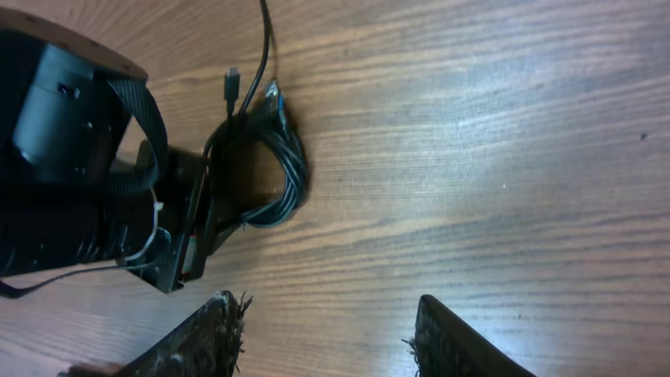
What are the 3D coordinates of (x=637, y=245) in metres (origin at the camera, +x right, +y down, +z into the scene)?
(0.195, 0.038, 0.215)

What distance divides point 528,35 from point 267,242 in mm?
274

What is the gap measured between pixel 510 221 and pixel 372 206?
104mm

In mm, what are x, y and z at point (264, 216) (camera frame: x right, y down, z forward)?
(-63, 27, 317)

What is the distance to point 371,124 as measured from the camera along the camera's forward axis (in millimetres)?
280

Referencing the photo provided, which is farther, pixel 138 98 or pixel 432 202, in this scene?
pixel 432 202

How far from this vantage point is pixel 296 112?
0.31m

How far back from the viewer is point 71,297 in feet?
1.60

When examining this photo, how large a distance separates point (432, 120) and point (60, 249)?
9.79 inches

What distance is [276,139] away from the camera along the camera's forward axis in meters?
0.30

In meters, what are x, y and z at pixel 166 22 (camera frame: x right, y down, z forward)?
(-0.178, -0.178, 0.364)

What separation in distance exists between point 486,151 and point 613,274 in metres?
0.11

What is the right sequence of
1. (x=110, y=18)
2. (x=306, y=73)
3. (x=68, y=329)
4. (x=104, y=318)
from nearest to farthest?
1. (x=306, y=73)
2. (x=110, y=18)
3. (x=104, y=318)
4. (x=68, y=329)

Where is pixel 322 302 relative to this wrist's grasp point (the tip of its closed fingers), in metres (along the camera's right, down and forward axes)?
(-0.008, 0.072, 0.219)

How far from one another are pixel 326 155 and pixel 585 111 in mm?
190

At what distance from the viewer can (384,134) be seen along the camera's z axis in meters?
0.28

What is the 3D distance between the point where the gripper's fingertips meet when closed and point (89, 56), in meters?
0.15

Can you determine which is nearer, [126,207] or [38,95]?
[38,95]

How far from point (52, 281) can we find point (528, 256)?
608 mm

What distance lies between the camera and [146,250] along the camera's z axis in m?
0.23

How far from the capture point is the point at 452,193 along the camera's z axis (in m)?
0.26

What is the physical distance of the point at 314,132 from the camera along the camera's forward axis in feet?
0.99

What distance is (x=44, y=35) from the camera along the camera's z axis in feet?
0.45

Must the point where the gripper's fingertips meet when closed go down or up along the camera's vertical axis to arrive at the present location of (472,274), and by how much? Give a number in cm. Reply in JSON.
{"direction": "down", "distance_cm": 3.2}

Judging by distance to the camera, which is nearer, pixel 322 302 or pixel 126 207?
pixel 126 207

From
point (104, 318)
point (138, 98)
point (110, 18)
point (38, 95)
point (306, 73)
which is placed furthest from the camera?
point (104, 318)

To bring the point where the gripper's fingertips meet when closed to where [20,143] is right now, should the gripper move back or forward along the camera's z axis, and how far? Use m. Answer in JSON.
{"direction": "forward", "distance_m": 0.046}
